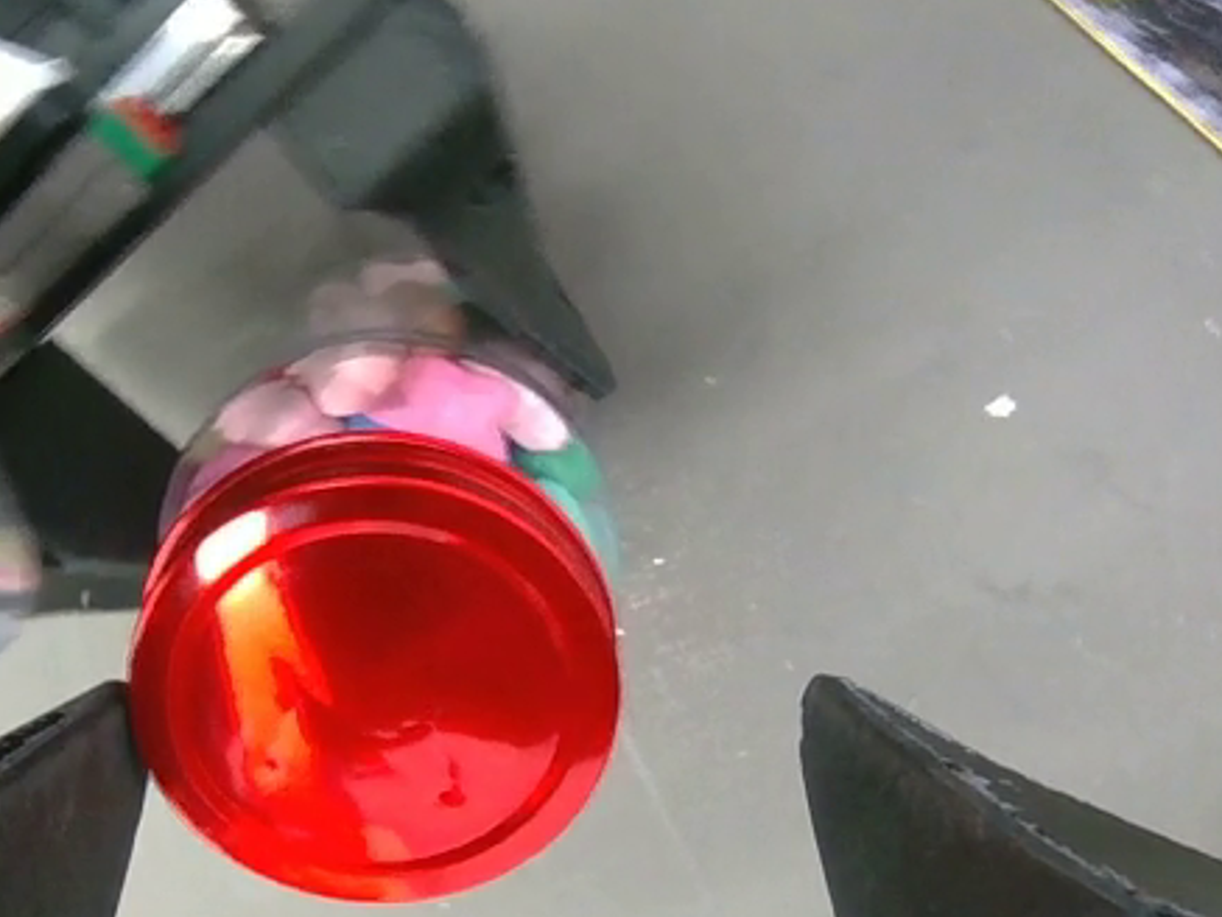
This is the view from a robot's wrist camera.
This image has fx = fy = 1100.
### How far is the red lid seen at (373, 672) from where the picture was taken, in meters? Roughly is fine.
The depth is 0.14m.

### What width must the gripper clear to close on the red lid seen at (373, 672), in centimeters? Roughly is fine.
Around 6cm across.

